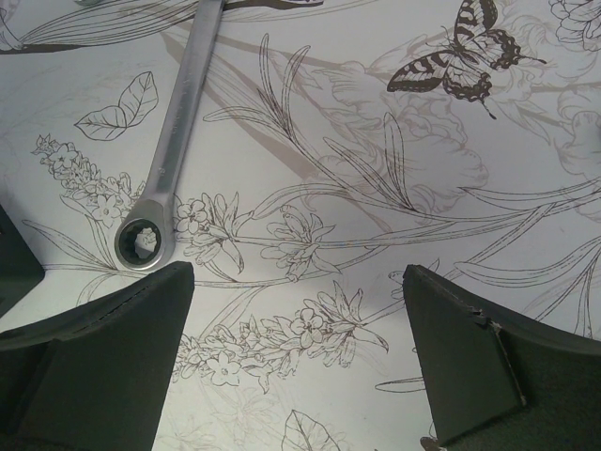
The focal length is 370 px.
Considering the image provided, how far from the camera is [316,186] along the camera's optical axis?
0.746ft

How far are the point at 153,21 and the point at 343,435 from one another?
0.301 m

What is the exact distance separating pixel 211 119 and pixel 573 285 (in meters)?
0.236

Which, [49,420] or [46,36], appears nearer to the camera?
[49,420]

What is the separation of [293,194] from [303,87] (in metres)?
0.070

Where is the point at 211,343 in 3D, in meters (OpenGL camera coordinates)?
(-0.056, -0.070, -0.223)

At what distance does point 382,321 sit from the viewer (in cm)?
21.0

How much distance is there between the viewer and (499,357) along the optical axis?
0.266 ft

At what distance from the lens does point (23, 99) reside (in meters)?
0.270

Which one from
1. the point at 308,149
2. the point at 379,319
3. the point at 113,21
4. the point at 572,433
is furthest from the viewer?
the point at 113,21

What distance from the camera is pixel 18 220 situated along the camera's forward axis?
0.256 meters

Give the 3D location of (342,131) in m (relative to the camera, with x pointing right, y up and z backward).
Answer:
(0.024, 0.060, -0.230)

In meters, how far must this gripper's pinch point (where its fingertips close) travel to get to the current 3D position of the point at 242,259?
0.085

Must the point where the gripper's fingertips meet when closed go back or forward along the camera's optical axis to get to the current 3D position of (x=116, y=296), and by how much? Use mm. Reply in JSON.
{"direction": "back", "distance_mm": 49}

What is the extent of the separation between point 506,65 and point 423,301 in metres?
0.175

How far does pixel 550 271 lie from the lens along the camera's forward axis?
0.201 metres

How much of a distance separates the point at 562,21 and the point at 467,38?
0.182 ft

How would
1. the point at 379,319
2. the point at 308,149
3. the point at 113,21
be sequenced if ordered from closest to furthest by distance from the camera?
the point at 379,319 → the point at 308,149 → the point at 113,21

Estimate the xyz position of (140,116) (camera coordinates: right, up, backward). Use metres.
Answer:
(-0.113, 0.077, -0.253)

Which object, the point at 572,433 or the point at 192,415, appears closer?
the point at 572,433

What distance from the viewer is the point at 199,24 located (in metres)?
0.249

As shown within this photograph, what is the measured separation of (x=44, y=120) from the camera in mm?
265

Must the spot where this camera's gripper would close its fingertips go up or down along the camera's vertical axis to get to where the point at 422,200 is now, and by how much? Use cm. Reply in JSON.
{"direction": "up", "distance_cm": 3.4}

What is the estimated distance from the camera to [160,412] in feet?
0.381

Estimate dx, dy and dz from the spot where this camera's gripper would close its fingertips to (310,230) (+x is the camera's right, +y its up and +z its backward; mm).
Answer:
(10, 16, -75)

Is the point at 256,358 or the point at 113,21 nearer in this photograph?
the point at 256,358

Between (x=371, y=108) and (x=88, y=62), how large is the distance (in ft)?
0.682
